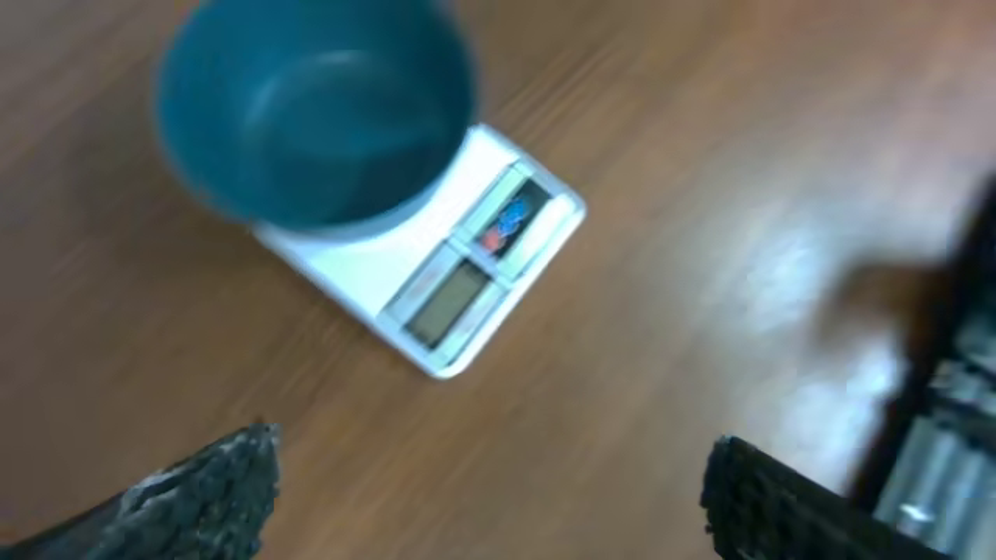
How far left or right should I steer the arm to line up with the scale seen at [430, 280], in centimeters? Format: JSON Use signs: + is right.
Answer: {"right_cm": -4.4}
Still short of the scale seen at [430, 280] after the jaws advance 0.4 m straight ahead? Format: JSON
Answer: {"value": false}
